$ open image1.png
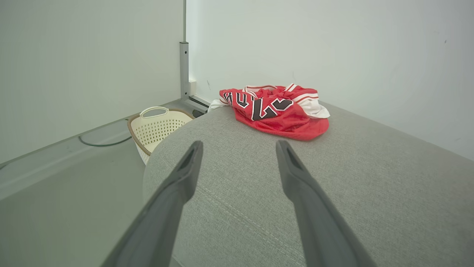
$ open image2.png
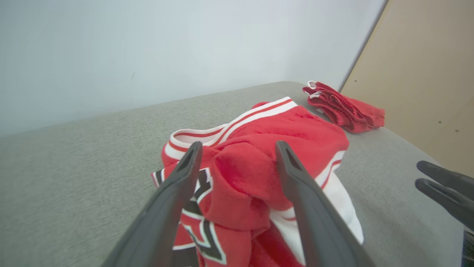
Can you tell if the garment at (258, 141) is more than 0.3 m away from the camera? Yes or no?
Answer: no
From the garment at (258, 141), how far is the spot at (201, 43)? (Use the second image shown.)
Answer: 0.441 m
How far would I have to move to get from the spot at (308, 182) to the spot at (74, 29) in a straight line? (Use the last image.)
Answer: 0.454 m
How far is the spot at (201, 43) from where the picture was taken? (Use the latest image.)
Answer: 0.467 m
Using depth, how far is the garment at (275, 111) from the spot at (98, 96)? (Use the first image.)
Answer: 0.714 m
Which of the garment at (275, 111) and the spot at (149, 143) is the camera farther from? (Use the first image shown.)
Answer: the spot at (149, 143)
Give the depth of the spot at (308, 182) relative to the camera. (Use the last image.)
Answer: 0.077 m
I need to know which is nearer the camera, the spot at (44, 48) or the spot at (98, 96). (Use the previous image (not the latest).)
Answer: the spot at (44, 48)
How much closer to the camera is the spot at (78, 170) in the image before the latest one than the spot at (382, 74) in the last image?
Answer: 0.344 m
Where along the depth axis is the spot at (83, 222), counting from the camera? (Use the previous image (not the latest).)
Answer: 0.498 m
